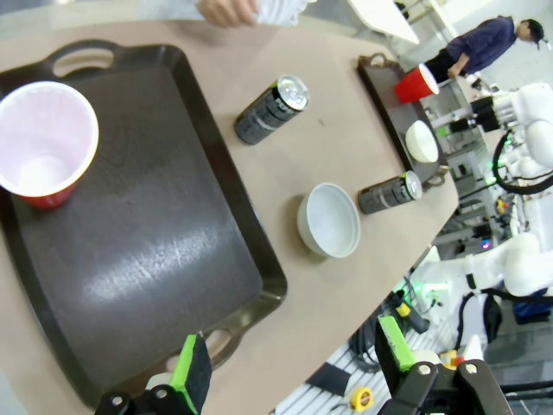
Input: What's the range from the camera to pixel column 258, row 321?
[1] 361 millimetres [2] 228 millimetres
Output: 1
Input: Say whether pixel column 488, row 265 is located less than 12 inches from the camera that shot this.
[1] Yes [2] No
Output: 2
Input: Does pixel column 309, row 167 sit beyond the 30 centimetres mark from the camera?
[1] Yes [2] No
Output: 1
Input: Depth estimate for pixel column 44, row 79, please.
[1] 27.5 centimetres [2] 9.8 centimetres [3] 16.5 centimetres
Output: 1
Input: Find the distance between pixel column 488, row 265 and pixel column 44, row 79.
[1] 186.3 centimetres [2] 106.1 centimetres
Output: 2
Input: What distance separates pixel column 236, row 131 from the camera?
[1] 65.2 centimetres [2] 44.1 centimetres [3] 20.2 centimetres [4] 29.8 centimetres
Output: 2
